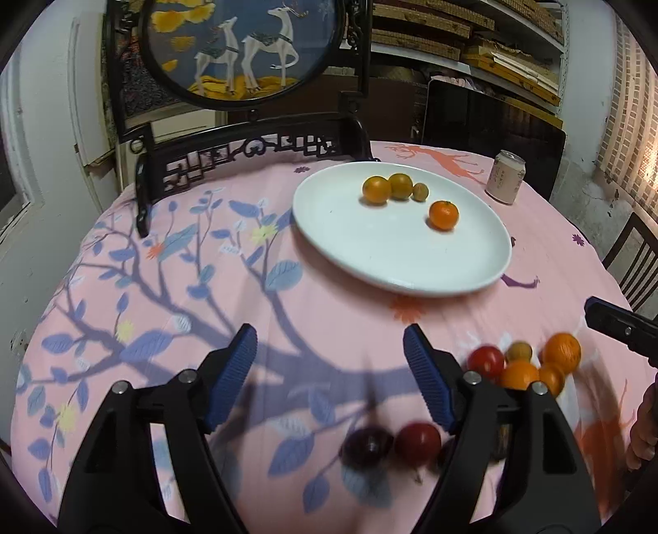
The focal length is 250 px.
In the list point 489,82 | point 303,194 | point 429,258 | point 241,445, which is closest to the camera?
point 241,445

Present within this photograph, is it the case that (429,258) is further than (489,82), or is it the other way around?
(489,82)

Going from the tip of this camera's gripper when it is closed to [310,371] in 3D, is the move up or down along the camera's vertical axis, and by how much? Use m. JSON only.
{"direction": "down", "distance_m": 0.041}

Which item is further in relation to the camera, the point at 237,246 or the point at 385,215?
the point at 385,215

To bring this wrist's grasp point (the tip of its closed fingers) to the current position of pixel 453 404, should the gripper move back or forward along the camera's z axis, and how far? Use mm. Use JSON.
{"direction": "back", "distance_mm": 67}

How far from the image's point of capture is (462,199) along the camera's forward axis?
31.6 centimetres

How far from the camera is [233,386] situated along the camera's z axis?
8.5 cm

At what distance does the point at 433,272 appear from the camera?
232mm

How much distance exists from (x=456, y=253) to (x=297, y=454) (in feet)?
0.803

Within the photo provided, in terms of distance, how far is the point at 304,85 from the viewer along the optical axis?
1.054ft

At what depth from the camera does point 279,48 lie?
0.263m

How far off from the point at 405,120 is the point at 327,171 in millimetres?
896

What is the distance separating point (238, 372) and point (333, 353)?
0.303 ft

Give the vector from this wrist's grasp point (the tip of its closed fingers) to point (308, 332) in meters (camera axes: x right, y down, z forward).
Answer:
(-0.015, 0.019, 0.053)

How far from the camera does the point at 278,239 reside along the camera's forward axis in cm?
25.1

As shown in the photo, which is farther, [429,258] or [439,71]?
[439,71]

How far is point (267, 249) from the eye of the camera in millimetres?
245

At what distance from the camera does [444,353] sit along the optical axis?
0.089 meters

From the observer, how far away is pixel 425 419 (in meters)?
0.137

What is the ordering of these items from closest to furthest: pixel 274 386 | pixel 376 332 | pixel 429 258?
pixel 274 386
pixel 376 332
pixel 429 258

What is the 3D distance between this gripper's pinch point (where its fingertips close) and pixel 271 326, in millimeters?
68

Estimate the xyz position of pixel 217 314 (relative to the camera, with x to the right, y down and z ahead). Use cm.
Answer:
(-9.1, 4.4, 19.0)

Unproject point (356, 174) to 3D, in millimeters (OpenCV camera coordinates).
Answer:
(40, -123, 346)

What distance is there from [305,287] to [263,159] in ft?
0.884

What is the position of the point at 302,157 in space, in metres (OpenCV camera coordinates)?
(-0.047, -0.181, 0.416)

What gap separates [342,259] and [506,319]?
0.567 ft

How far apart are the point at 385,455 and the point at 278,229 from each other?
23.1cm
